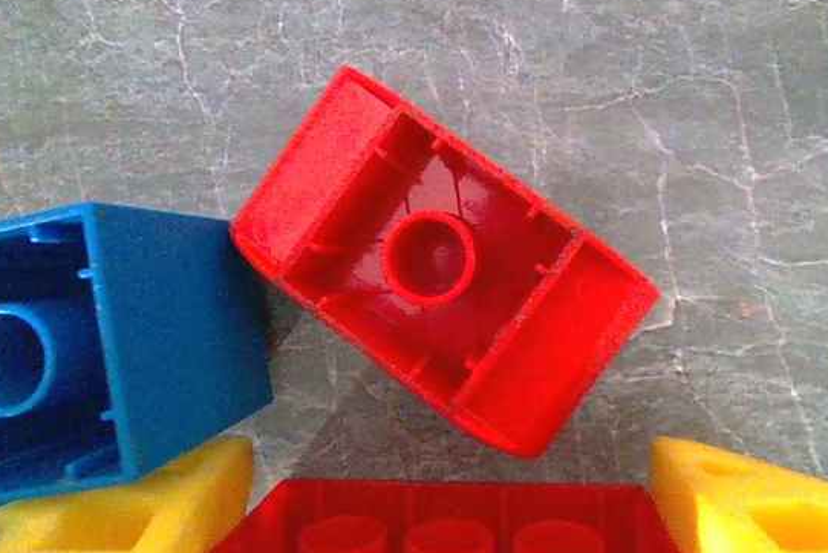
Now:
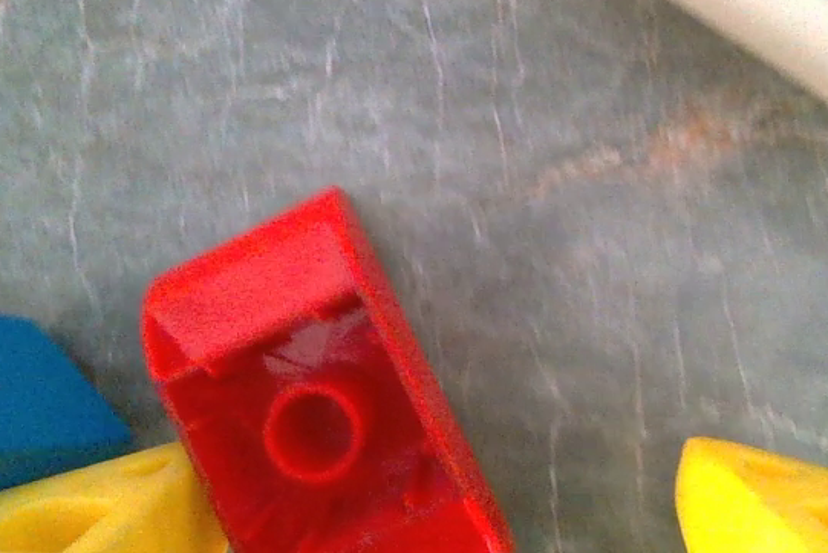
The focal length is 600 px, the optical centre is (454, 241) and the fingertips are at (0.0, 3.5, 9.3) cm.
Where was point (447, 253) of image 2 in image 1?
[537, 22]
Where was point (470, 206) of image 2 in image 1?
out of view
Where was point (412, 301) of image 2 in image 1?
[507, 73]
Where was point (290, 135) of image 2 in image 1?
out of view
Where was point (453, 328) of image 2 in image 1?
[550, 93]
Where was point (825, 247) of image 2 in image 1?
out of view
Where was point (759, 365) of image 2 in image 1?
out of view
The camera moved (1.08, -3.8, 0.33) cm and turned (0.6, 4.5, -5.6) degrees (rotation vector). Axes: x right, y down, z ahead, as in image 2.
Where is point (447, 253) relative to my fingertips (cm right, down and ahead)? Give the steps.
Same point in image 1: (537, 22)
Lens distortion: small
With the camera's turn undone = (537, 22) rotated by (-0.6, -4.5, 5.6) degrees = (510, 38)
Shift in y = 38 − 253 = -215 px
Pixels from centre = 38 − 241 = -203 px
Depth = (focal length × move down − pixels from centre × move ahead) ÷ shift = (600 × (-3.8) − (-203) × 0.33) ÷ (-215) = (-2280 − (-66.99)) ÷ (-215) = -2213.01 ÷ (-215) = 10.3 cm
Right of the camera = (x − centre x) × depth ÷ focal length = (447 − 454) × 10.3 ÷ 600 = -0.1 cm
Down from the camera = (y − centre y) × depth ÷ focal length = (253 − 241) × 10.3 ÷ 600 = 0.2 cm
From the fingertips = (right, down, depth) − fingertips = (-0.1, 0.2, 10.3) − (0.0, 3.5, 9.3) = (-0.1, -3.3, 1.0) cm
Between the fingers? no
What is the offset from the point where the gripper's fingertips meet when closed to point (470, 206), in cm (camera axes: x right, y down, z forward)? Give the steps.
Same point in image 1: out of view, so can't triangulate
Depth by eye ≈ 10.2 cm
Right of the camera = (x − centre x) × depth ÷ focal length = (470 − 454) × 10.2 ÷ 600 = 0.3 cm
Down from the camera = (y − centre y) × depth ÷ focal length = (206 − 241) × 10.2 ÷ 600 = -0.6 cm
From the fingertips = (right, down, depth) − fingertips = (0.3, -0.6, 10.2) − (0.0, 3.5, 9.3) = (0.3, -4.1, 0.9) cm
Between the fingers? no
